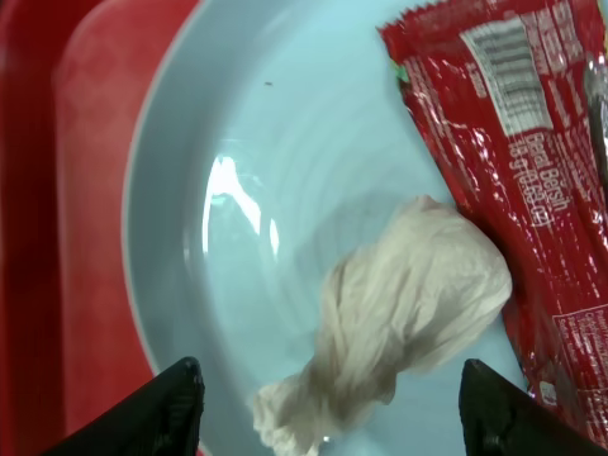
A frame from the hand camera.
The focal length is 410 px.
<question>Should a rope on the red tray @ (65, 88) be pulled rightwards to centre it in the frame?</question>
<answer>yes</answer>
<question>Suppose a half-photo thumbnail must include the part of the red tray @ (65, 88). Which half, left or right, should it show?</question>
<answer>left</answer>
